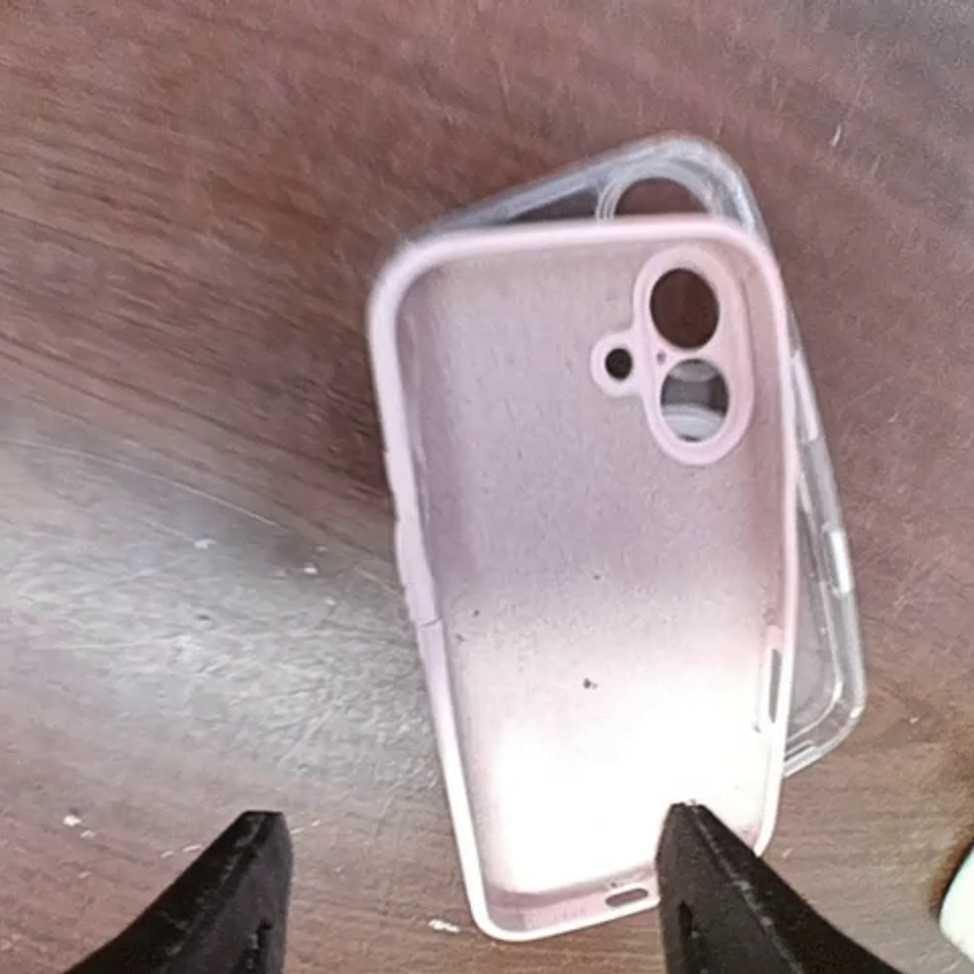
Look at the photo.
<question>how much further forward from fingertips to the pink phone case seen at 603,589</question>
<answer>The axial distance from the jaws to the pink phone case seen at 603,589 is 0.05 meters.</answer>
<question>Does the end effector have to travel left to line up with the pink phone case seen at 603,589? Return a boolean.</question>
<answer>false</answer>
